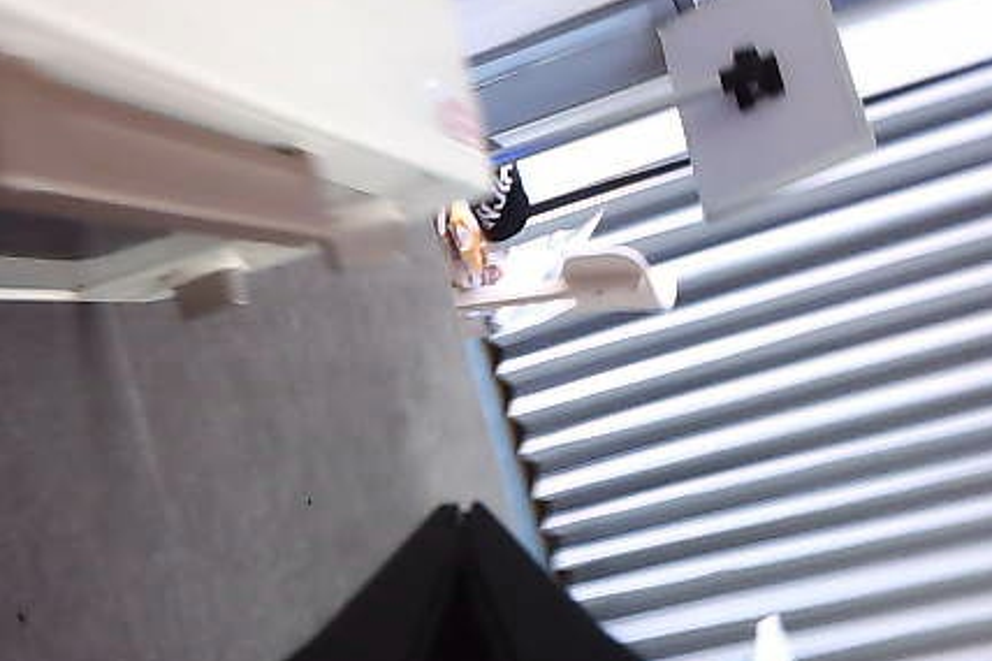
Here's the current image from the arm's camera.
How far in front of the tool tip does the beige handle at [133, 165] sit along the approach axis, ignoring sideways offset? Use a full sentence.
The approach depth from the fingertips to the beige handle at [133, 165] is about 11.5 cm.

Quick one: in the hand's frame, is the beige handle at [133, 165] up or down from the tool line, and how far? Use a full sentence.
The up/down move of the end effector in its own frame that lines it up with the beige handle at [133, 165] is 2.5 cm up.

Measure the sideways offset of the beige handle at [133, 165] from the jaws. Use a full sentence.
To be in line with the beige handle at [133, 165], the fingertips should slide 7.0 cm left.

